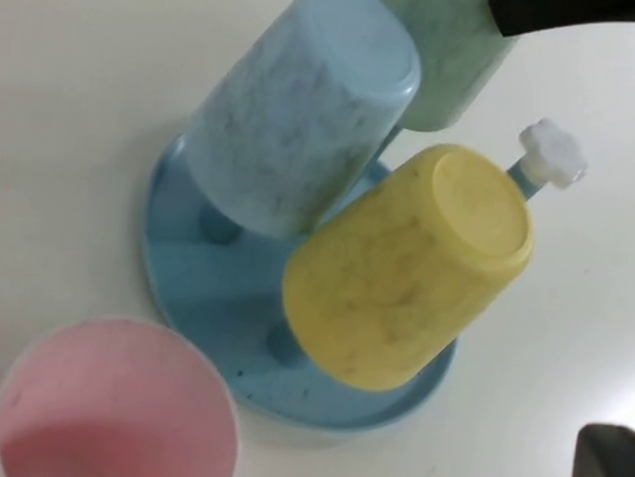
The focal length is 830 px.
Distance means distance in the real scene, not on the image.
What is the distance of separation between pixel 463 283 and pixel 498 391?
20.8 cm

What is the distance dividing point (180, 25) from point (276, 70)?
0.22 metres

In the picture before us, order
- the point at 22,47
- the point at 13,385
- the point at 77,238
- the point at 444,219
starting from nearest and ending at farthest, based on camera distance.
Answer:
the point at 13,385, the point at 444,219, the point at 77,238, the point at 22,47

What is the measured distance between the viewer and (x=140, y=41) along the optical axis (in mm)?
506

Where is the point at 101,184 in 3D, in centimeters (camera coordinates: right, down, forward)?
(-11.2, -2.8, 43.2)

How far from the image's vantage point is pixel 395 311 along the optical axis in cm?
31.6

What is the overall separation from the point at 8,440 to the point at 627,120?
0.63 metres

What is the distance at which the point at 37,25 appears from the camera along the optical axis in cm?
47.3

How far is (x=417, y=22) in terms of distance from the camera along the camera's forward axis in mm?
379

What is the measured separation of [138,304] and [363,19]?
17.2 centimetres

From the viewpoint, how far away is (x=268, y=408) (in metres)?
0.40

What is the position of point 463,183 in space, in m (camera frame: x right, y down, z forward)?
(0.056, -0.021, 0.318)

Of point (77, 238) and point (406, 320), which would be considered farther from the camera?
point (77, 238)

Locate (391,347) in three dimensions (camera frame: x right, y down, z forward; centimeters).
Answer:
(2.9, 4.3, 32.4)

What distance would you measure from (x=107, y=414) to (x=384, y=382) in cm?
11.1

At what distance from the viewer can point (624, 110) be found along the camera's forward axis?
0.77 meters

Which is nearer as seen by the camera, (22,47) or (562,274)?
(22,47)

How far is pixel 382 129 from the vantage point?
1.115 ft

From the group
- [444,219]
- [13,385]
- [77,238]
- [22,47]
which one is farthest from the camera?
[22,47]

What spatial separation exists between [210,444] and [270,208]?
114 mm

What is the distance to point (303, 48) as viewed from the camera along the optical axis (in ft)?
1.06

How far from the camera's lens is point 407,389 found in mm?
448

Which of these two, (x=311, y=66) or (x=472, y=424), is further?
(x=472, y=424)
